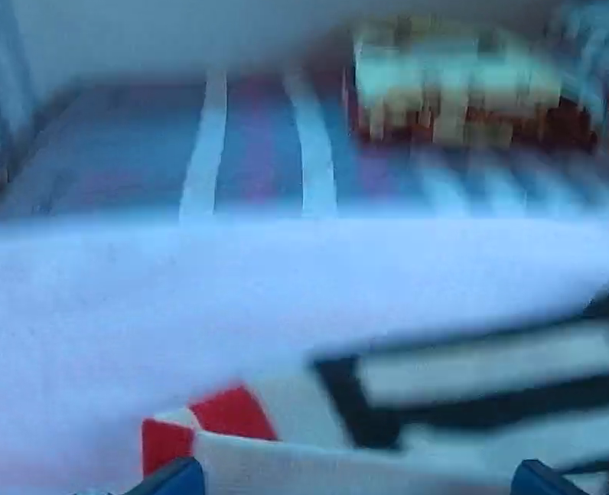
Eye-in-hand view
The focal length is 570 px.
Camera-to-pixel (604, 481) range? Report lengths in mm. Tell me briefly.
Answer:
144mm.
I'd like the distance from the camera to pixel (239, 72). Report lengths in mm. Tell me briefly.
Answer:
Roughly 1484mm from the viewpoint.
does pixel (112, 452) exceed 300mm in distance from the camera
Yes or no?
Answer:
no
